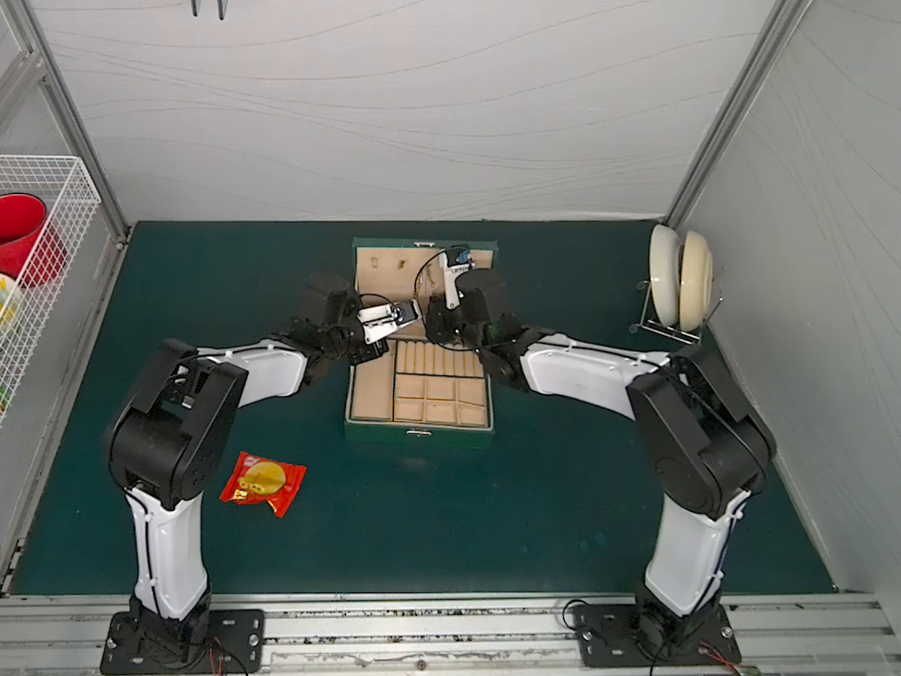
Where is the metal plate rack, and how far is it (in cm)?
(648, 322), 104.0 cm
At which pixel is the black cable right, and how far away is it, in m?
(650, 663), 0.733 m
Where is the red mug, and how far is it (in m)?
(12, 229), 0.683 m
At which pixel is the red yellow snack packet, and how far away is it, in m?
(253, 479), 0.869 m
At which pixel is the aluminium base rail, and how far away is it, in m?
(24, 642), 0.763 m
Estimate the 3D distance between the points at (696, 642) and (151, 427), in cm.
68.1
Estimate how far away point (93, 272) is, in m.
1.188
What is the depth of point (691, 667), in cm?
73.0
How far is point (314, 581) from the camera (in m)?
0.818
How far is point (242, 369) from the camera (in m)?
0.554
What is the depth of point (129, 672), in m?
0.725
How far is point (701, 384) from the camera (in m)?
0.532
